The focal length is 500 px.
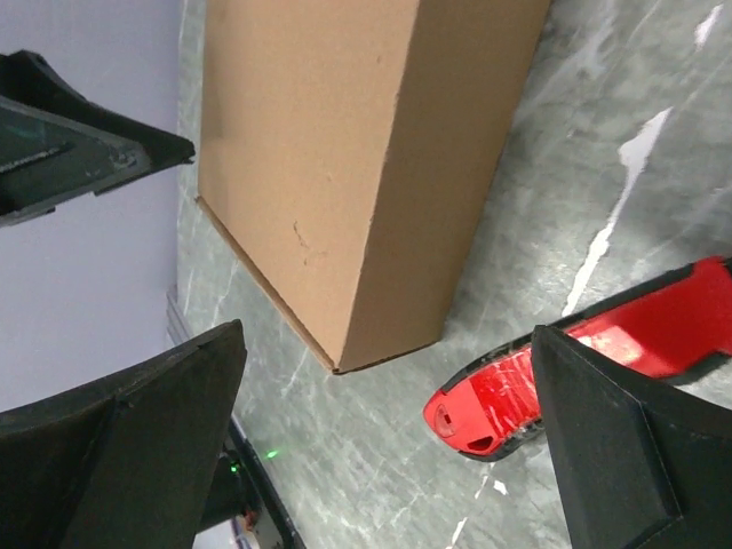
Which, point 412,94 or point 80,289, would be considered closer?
point 412,94

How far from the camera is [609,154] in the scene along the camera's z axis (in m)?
0.162

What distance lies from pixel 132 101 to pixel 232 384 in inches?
20.22

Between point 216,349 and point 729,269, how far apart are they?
0.464ft

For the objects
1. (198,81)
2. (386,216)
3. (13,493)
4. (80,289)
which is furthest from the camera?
(80,289)

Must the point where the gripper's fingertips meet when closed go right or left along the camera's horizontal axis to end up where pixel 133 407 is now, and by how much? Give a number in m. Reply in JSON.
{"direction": "left", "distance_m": 0.049}

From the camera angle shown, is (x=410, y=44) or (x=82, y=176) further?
(x=82, y=176)

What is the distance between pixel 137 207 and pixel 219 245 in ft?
0.573

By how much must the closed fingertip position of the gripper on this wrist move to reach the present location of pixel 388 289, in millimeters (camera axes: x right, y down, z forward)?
(2, -12, 55)

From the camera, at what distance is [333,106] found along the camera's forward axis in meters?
0.188

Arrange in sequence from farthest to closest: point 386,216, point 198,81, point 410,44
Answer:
point 198,81, point 386,216, point 410,44

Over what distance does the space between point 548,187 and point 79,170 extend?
0.762 feet

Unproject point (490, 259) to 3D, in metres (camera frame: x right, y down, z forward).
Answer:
(0.055, -0.007, 0.215)

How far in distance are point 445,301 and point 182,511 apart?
15.0 cm

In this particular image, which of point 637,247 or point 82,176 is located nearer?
point 637,247

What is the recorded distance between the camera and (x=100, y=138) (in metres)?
0.264

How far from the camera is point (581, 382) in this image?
4.03 inches

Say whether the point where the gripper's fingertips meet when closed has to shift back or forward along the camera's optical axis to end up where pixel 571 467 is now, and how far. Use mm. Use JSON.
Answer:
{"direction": "back", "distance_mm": 40}

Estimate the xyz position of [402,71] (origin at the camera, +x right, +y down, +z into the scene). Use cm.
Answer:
(1.1, -6.3, 15.3)

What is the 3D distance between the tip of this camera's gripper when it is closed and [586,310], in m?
0.068

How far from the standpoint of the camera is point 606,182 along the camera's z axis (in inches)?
6.49

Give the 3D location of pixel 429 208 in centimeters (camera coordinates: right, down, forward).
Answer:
(2.5, -2.6, 19.3)

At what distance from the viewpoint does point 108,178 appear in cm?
27.1

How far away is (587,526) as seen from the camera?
100 millimetres

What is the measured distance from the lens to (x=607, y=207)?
166 millimetres

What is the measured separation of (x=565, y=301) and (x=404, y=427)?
14.2 cm

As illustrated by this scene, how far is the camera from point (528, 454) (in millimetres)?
212
